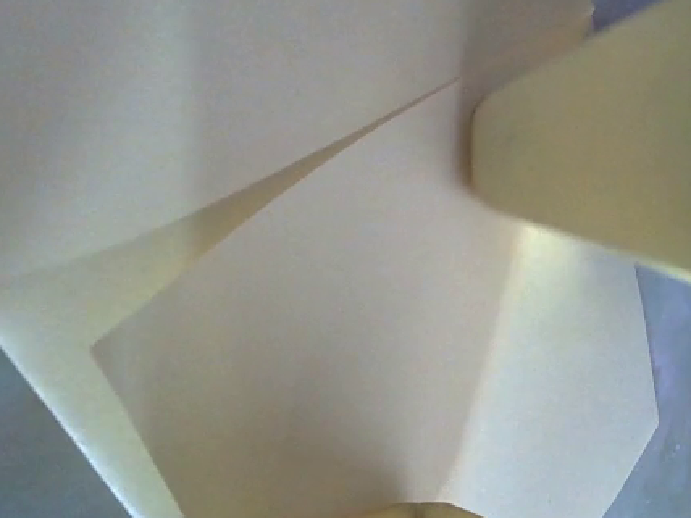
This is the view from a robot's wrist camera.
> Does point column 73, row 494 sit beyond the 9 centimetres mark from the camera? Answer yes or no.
no
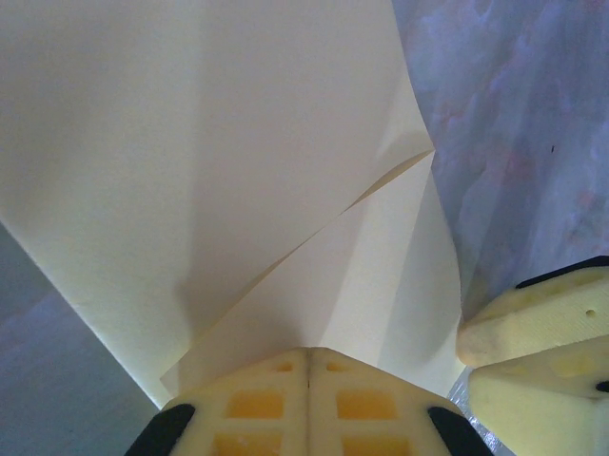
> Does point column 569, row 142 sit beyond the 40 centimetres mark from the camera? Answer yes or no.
no
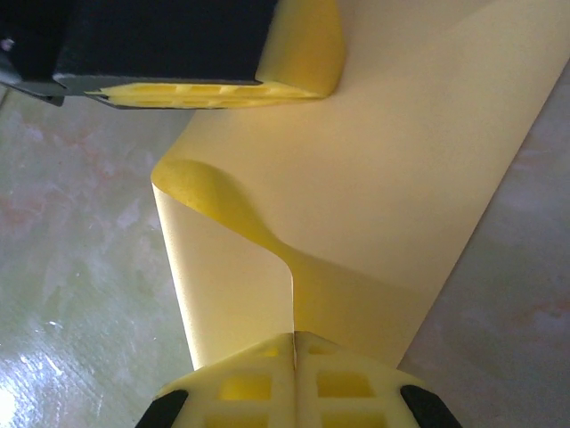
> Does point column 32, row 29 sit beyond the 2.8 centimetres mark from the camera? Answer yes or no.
yes
